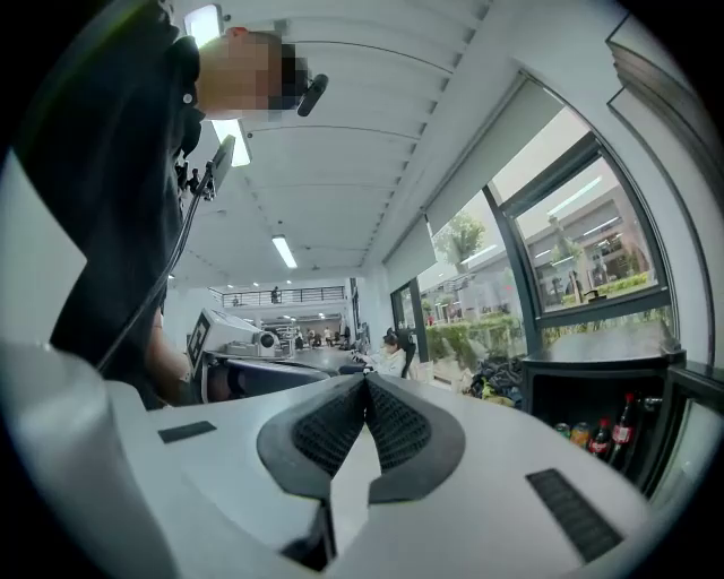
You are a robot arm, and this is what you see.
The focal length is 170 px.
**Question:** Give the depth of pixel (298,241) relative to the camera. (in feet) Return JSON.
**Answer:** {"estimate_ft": 9.6}

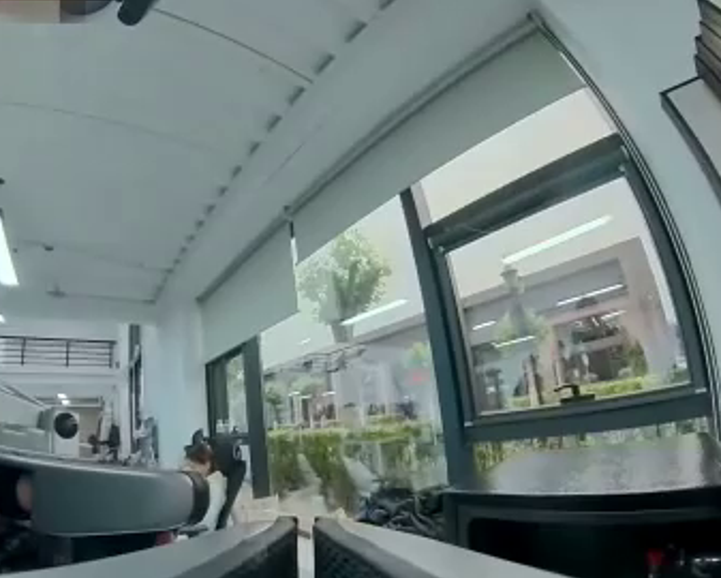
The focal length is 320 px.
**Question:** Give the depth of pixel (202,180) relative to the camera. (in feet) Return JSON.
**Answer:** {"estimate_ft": 6.9}

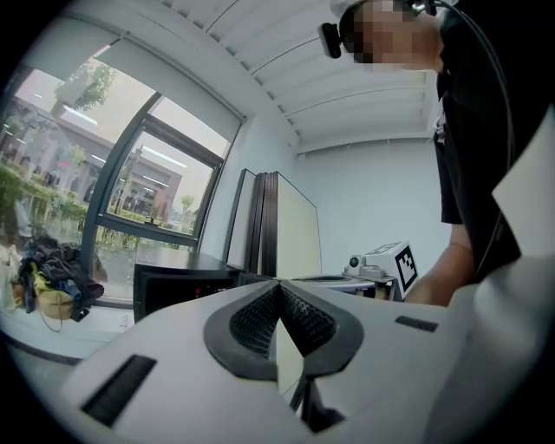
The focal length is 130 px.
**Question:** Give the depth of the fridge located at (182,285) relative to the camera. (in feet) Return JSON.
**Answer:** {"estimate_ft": 1.4}

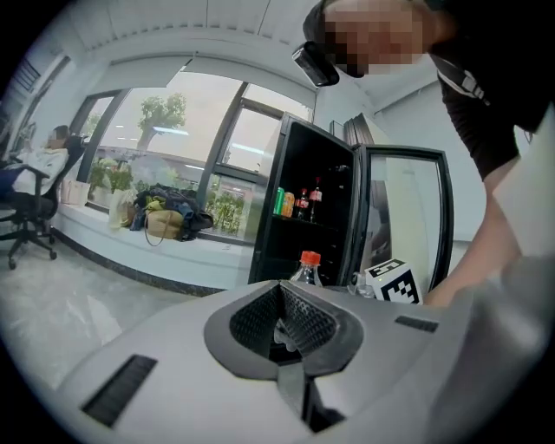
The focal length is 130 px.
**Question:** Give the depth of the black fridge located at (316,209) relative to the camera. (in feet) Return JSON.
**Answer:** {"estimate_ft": 1.9}

